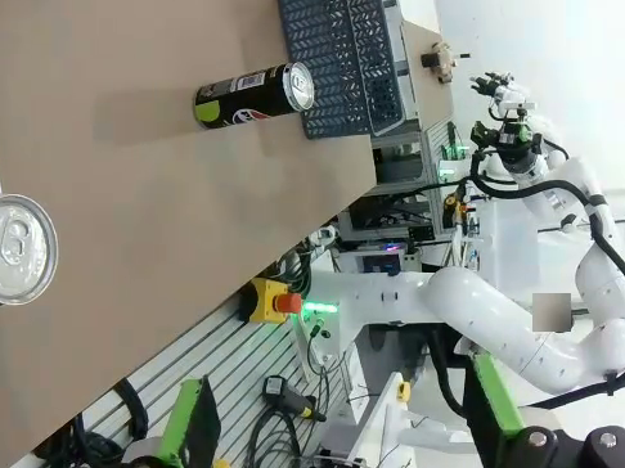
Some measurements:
What's the additional depth of the spot at (531, 248) compared with the spot at (271, 75)?
Estimated 2.36 m.
What's the additional depth of the spot at (431, 84) compared with the Pepsi can seen at (253, 95)?
Estimated 2.06 m.
What's the additional depth of the spot at (509, 226) compared with the spot at (86, 126)?
Estimated 2.50 m.
What's the additional depth of the spot at (409, 206) compared with the spot at (457, 318)?
Estimated 2.07 m.
How far is the spot at (457, 318) away from the Pepsi can seen at (253, 95)?
0.56 m or so.
Estimate the real-world distance between the spot at (409, 206) and the spot at (271, 75).
I'd say 2.50 m.
